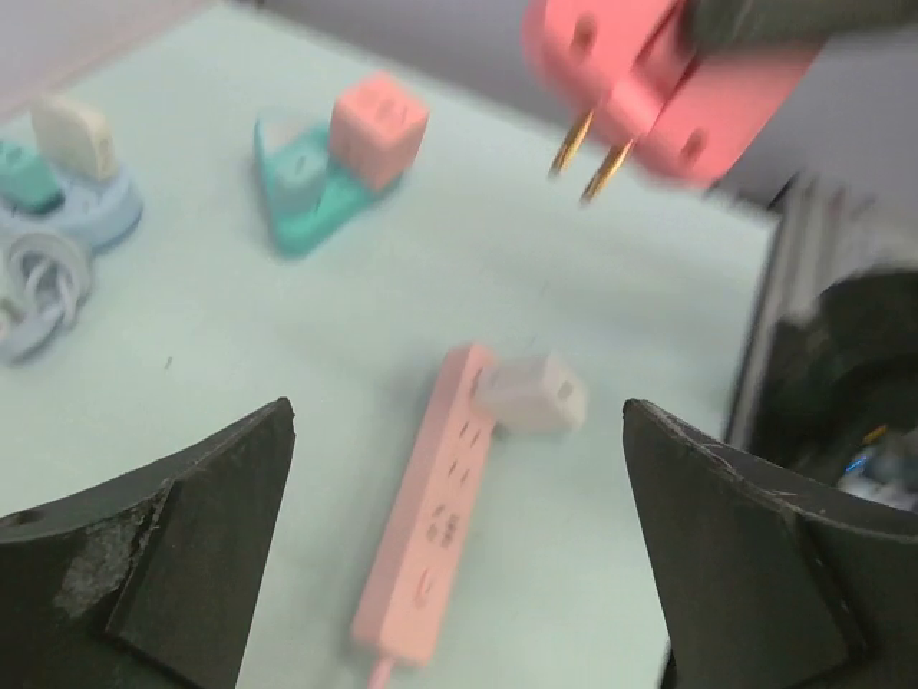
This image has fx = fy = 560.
### To touch the brass prong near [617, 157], would the camera have to travel farther than the pink power strip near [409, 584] is from it?
a) yes
b) no
b) no

### To line the red-pink plug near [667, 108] up horizontally with the pink power strip in the image, which way should it not slide, right or left?
a) right
b) left
a) right

### Does nudging the pink power strip on its right side, as the camera sees it, move it closer or farther, relative to the brass prong?
a) farther
b) closer
a) farther

### Suppose one were moved onto the camera's line of sight to the other, both keeping their distances. Which of the brass prong or the pink power strip would do the blocking?
a) the pink power strip
b) the brass prong
b) the brass prong

### In image coordinates where y increases downward, which object has the smaller y value: the pink power strip or the brass prong?
a) the pink power strip
b) the brass prong
b) the brass prong

